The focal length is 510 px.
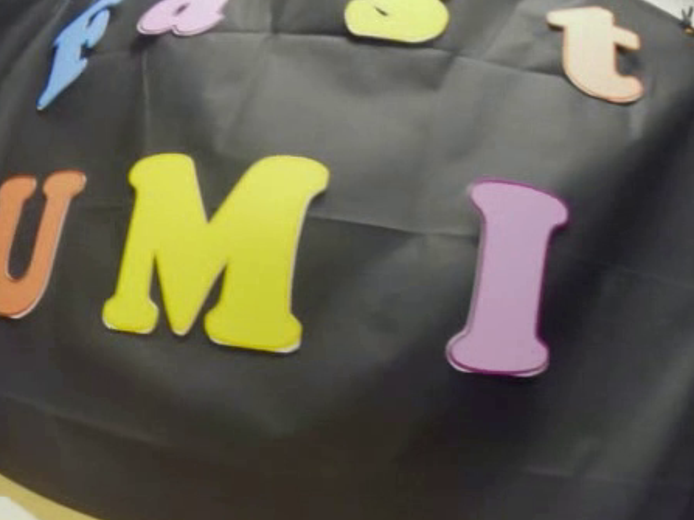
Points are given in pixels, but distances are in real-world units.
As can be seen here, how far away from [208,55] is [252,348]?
61.2 cm

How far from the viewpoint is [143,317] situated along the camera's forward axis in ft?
2.549

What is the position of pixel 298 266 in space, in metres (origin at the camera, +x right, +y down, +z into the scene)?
(-0.071, 0.007, 0.770)

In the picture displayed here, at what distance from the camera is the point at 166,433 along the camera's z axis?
740mm

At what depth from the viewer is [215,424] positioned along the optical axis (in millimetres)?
730

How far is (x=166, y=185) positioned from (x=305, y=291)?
0.320 m

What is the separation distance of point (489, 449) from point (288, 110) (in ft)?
2.301

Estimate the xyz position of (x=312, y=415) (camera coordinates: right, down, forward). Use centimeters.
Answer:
(-5.4, 25.3, 72.0)

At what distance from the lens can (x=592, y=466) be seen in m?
0.706

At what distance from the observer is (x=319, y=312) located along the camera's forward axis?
0.758 meters

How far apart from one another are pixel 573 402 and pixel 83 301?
2.749 ft

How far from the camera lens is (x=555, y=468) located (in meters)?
0.705

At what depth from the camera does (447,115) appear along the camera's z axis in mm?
820

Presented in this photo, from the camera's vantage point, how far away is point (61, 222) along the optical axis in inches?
31.79

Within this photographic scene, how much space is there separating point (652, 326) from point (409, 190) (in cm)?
48.4

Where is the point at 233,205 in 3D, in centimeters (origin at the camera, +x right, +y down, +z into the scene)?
(-17.7, -10.5, 79.4)

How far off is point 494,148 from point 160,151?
0.554 metres

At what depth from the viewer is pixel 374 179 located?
79.3 centimetres
